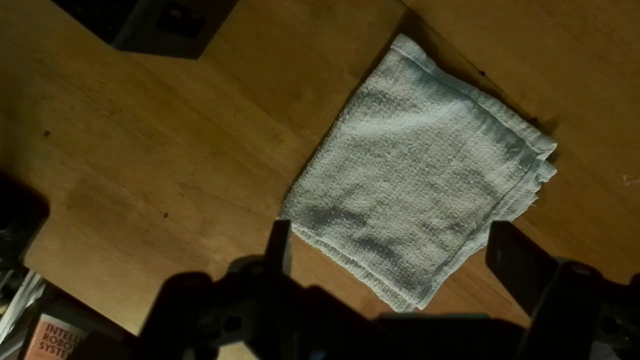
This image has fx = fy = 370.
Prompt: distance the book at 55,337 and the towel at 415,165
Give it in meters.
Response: ~0.869 m.

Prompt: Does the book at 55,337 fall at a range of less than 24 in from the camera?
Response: No.

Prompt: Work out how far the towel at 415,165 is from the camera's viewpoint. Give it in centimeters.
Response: ~34.9 cm.

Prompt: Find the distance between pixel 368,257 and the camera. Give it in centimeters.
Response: ~38.3 cm.

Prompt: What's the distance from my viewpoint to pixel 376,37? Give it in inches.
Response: ~13.0 in.

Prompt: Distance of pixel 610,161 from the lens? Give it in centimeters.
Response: ~35.4 cm.

